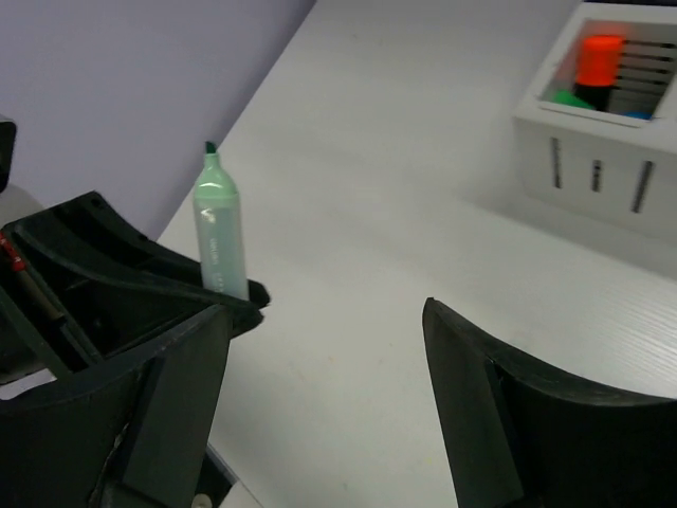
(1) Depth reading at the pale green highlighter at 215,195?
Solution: ~7.6 inches
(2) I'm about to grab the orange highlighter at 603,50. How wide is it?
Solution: ~1.1 inches
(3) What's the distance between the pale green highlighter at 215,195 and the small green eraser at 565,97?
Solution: ~10.7 inches
